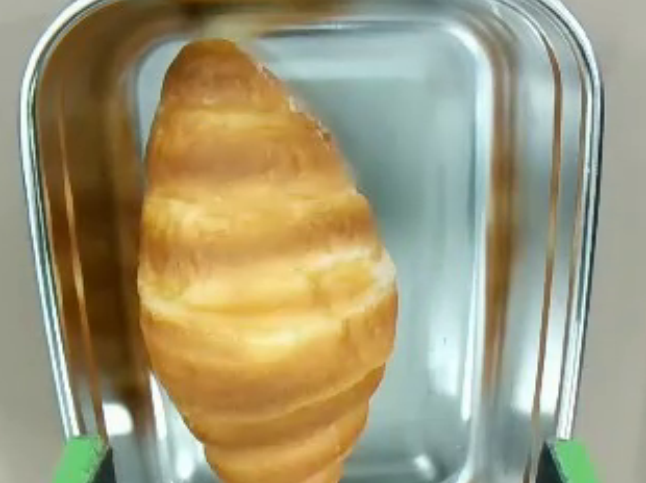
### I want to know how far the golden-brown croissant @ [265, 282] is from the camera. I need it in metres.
0.177m

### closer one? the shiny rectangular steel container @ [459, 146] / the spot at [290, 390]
the spot at [290, 390]

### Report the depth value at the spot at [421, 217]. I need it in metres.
0.220m

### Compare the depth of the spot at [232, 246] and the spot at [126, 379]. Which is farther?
the spot at [126, 379]

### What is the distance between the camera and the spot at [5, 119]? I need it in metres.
0.207m

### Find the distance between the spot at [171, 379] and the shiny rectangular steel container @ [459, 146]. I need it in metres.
0.103m

